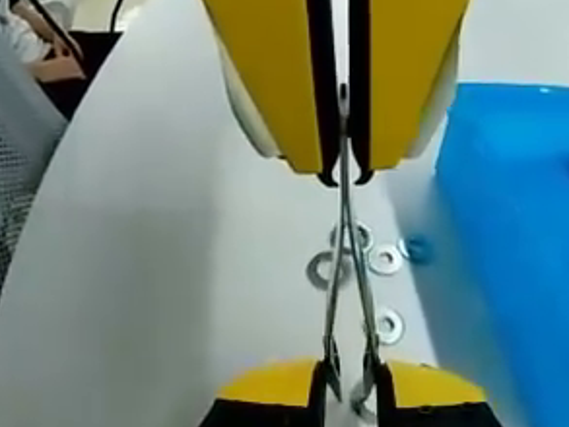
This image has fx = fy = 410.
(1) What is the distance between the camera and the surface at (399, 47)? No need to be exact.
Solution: Around 2 in.
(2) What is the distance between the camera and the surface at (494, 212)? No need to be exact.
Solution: Around 6 in.
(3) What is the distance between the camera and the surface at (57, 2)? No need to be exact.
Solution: Around 34 in.
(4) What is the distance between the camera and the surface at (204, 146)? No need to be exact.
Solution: Around 9 in.
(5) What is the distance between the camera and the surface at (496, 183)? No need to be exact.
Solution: Around 6 in.
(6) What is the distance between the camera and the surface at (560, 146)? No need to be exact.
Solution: Around 8 in.
